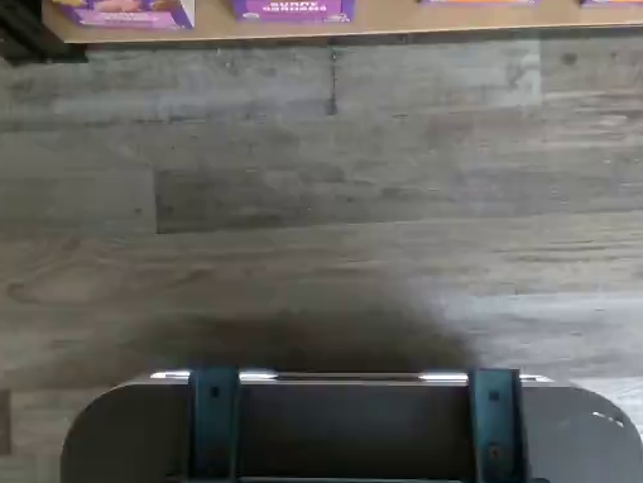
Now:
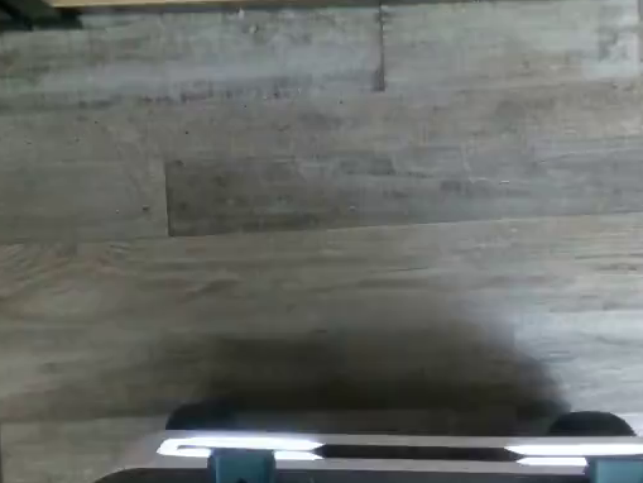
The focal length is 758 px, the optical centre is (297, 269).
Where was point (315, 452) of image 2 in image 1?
[271, 379]
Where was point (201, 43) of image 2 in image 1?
[186, 75]
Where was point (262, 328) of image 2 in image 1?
[234, 309]
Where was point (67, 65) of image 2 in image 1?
[74, 92]
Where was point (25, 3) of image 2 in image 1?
[44, 40]
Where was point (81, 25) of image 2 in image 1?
[87, 59]
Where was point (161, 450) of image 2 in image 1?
[153, 376]
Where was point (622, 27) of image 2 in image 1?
[526, 64]
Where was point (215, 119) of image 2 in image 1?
[197, 137]
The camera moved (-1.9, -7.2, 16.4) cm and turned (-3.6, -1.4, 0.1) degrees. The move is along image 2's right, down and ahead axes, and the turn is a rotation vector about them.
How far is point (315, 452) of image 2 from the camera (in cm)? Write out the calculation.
Match in image 1: (271, 379)
Lens distortion: small
Without the rotation = (271, 379) rotated by (3.6, 1.4, -0.1) degrees = (290, 331)
Parallax in y = 331 - 452 = -121 px
Pixels from centre = 331 - 269 = 62 px
Depth = (focal length * move down - pixels from centre * move ahead) / parallax = (758 * (-7.2) - 62 * 16.4) / (-121) = (-5457.6 - 1016.8) / (-121) = -6474.4 / (-121) = 53.5 cm
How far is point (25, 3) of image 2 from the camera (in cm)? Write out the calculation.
Match in image 1: (44, 40)
Lens distortion: small
Without the rotation = (44, 40) rotated by (3.6, 1.4, -0.1) degrees = (59, -11)
Parallax in x = 59 - 25 = 34 px
Pixels from centre = 59 - 297 = -238 px
Depth = (focal length * move right - pixels from centre * move ahead) / parallax = (758 * (-1.9) - (-238) * 16.4) / 34 = (-1440.2 - (-3903.2)) / 34 = 2463 / 34 = 72.4 cm
